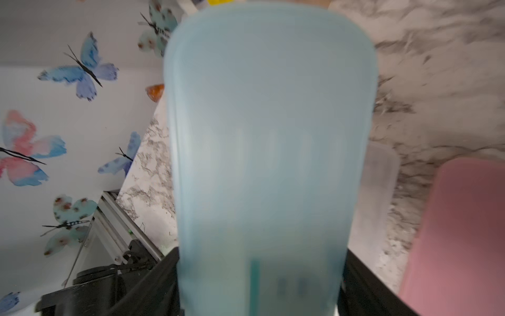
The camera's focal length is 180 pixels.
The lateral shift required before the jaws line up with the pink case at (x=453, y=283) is 21 centimeters to the right.
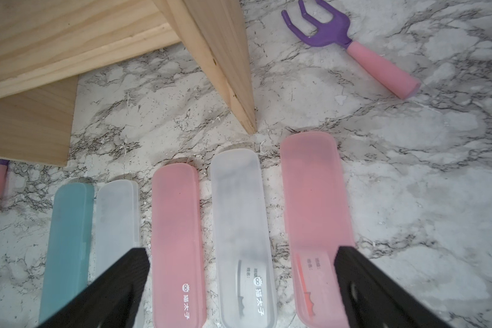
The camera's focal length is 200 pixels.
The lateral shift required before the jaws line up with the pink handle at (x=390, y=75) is 20 centimeters to the right.
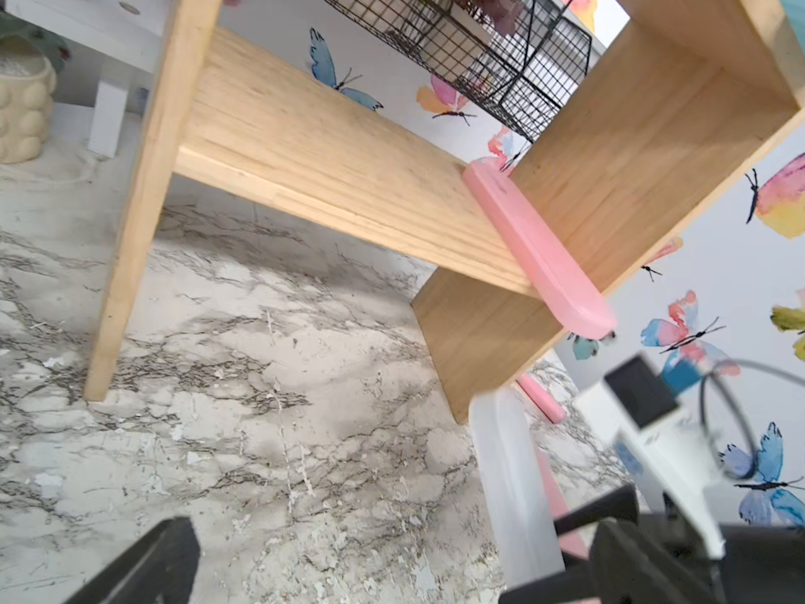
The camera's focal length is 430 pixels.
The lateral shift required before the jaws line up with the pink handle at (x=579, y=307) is 15 centimeters to the right.
